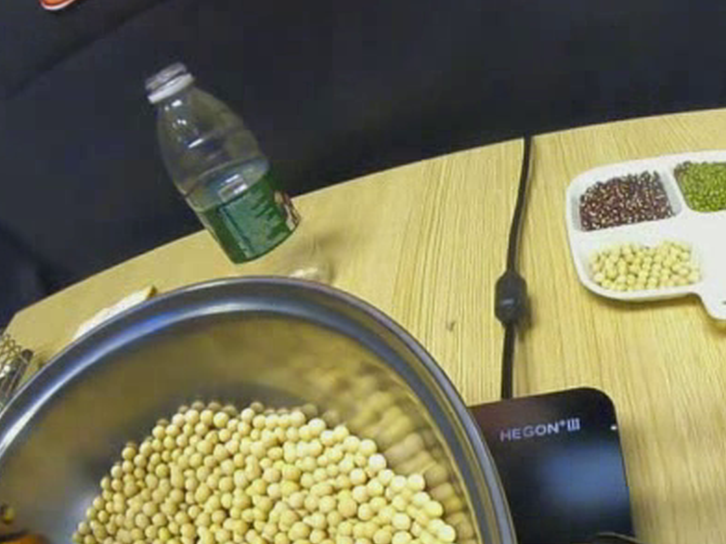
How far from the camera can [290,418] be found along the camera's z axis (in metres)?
0.23

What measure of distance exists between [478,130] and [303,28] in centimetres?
20.9

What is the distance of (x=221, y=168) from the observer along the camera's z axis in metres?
0.37

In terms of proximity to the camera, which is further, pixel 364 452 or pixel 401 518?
pixel 364 452

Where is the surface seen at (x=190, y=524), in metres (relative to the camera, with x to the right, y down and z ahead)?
(-0.077, 0.106, 0.213)

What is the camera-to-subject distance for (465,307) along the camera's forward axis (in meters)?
0.35

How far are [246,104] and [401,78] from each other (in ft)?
0.52

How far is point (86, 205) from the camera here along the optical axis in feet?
2.27

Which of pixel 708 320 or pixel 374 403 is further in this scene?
pixel 708 320

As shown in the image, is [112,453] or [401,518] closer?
[401,518]

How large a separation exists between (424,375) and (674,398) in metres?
0.16

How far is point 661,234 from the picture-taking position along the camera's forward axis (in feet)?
1.07

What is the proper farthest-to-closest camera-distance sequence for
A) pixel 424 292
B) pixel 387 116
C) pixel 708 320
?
pixel 387 116 → pixel 424 292 → pixel 708 320

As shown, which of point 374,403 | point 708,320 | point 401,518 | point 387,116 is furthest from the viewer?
point 387,116

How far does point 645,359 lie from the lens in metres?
0.27

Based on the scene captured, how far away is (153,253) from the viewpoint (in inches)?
26.30

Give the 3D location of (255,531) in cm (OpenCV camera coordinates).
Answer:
(-4.6, 10.3, 20.0)

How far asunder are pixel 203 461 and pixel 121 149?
51.8 cm

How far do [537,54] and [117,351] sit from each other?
1.443 ft

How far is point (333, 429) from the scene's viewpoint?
22.1 cm

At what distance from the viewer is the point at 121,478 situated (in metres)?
0.25

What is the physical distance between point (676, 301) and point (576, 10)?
331mm

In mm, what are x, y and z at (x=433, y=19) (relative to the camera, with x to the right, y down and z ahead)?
(41, -259, 492)
